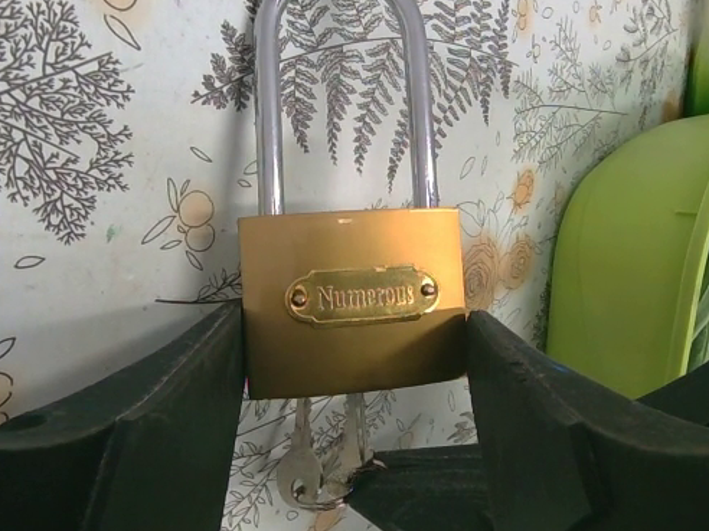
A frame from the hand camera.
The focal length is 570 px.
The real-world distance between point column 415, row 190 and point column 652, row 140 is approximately 245 mm.
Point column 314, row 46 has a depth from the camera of 163 mm.
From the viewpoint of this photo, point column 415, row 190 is 148 mm away.
